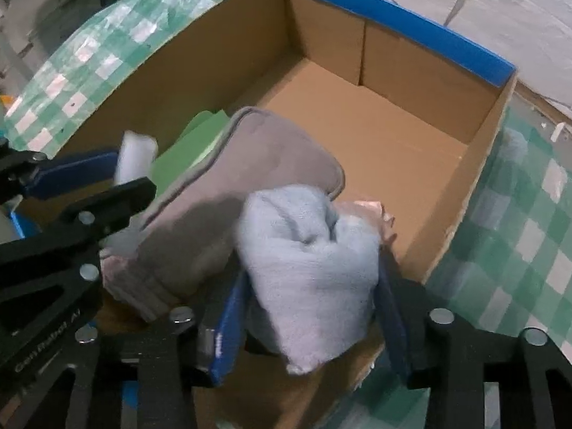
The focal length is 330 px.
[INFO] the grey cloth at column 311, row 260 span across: 4 centimeters
